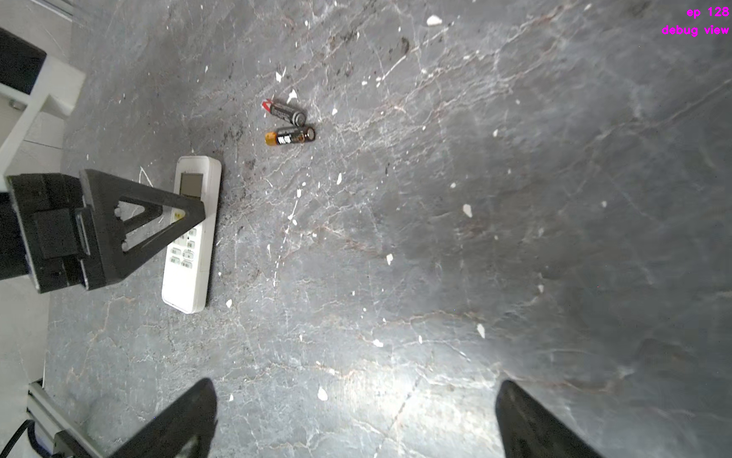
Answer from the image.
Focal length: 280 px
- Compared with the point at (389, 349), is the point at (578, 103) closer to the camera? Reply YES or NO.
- YES
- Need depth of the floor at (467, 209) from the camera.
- about 0.149 meters
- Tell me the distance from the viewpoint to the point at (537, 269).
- about 0.132 meters
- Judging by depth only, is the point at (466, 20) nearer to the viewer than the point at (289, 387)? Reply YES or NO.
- YES
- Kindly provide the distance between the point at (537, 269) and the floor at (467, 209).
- about 0.041 meters
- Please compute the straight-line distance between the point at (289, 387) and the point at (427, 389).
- about 0.104 meters
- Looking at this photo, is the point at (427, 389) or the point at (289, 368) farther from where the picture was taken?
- the point at (289, 368)
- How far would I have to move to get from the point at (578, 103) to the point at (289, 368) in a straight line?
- about 0.222 meters
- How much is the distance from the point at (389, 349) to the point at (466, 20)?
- about 0.178 meters
